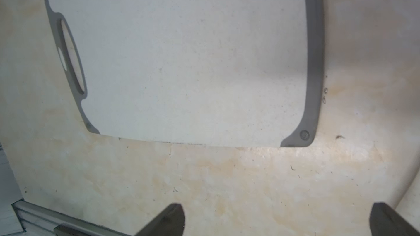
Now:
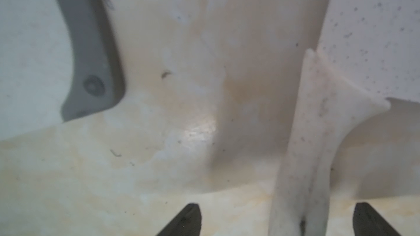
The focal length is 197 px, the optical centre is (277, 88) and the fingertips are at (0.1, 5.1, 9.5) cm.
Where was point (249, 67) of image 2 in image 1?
[389, 145]
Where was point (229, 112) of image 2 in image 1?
[368, 164]
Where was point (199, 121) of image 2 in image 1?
[348, 165]
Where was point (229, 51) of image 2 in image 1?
[379, 135]
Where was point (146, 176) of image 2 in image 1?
[303, 185]
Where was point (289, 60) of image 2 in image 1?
[415, 147]
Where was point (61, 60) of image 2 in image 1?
[294, 120]
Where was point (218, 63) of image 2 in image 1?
[371, 138]
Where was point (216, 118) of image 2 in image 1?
[359, 166]
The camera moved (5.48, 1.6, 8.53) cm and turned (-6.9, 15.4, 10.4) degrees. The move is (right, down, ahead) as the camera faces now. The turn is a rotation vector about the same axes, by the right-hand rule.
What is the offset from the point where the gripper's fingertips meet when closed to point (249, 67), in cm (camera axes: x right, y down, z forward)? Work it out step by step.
Match in image 1: (389, 145)
Lens distortion: small
Without the rotation = (389, 145) rotated by (6.9, -15.4, -10.4) degrees = (331, 102)
Disparity in x = 331 - 249 = 82 px
Pixels from centre = 331 - 277 = 54 px
Depth = (focal length * move right - pixels from centre * move ahead) / disparity = (197 * 5.48 - 54 * 8.53) / 82 = (1079.56 - 460.62) / 82 = 618.94 / 82 = 7.5 cm
Right of the camera = (x - centre x) * depth / focal length = (249 - 277) * 7.5 / 197 = -1.1 cm
Down from the camera = (y - centre y) * depth / focal length = (67 - 88) * 7.5 / 197 = -0.8 cm
Offset = (right, down, depth) - fingertips = (-1.1, -0.8, 7.5) - (0.1, 5.1, 9.5) = (-1.2, -5.9, -2.0) cm
Would closing now pinch that exact spot? no
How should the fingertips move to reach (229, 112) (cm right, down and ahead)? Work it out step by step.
Match in image 1: (368, 164)
Lens distortion: small
Without the rotation = (368, 164) rotated by (6.9, -15.4, -10.4) degrees = (316, 122)
Disparity in x = 316 - 229 = 87 px
Pixels from centre = 316 - 277 = 39 px
Depth = (focal length * move right - pixels from centre * move ahead) / disparity = (197 * 5.48 - 39 * 8.53) / 87 = (1079.56 - 332.67) / 87 = 746.89 / 87 = 8.6 cm
Right of the camera = (x - centre x) * depth / focal length = (229 - 277) * 8.6 / 197 = -2.1 cm
Down from the camera = (y - centre y) * depth / focal length = (112 - 88) * 8.6 / 197 = 1.0 cm
Offset = (right, down, depth) - fingertips = (-2.1, 1.0, 8.6) - (0.1, 5.1, 9.5) = (-2.2, -4.1, -0.9) cm
Would closing now pinch that exact spot? no
